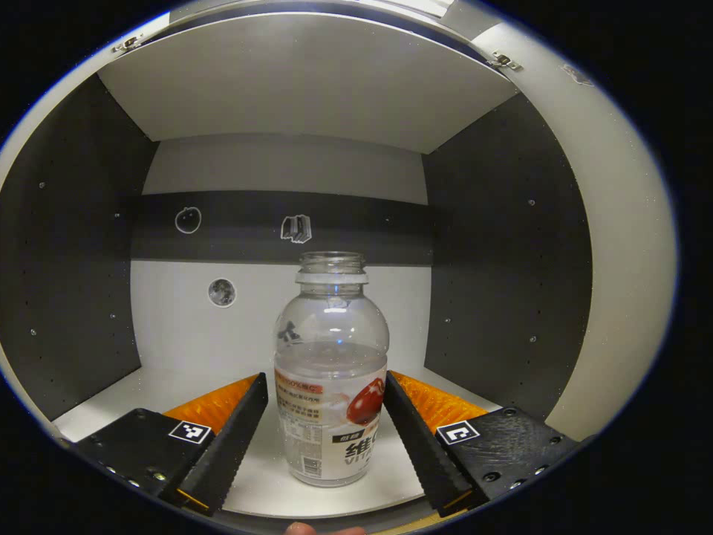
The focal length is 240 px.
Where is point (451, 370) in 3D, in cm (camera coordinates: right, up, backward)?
(14.4, -16.8, -30.0)

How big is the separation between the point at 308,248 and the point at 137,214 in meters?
0.27

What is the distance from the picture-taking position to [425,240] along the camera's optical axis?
0.37 metres

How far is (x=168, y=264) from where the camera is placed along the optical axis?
0.25 metres

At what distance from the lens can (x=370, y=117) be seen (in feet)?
0.88

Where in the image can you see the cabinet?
[76, 245]

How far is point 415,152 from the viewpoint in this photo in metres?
0.37

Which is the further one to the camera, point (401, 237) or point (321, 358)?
point (401, 237)

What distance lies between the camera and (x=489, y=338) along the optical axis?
240 mm

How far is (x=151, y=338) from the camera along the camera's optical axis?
0.23 metres

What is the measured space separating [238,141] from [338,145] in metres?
0.15

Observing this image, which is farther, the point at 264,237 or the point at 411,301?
the point at 411,301

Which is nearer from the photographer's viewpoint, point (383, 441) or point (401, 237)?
point (383, 441)

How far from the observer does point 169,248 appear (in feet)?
0.81

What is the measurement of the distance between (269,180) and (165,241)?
176 mm

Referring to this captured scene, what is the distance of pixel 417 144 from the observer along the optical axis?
0.34 meters

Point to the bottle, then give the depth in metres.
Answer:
(330, 379), 0.094 metres

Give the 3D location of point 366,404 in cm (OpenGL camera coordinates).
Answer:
(0.7, -7.8, -10.1)

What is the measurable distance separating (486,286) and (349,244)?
192 millimetres
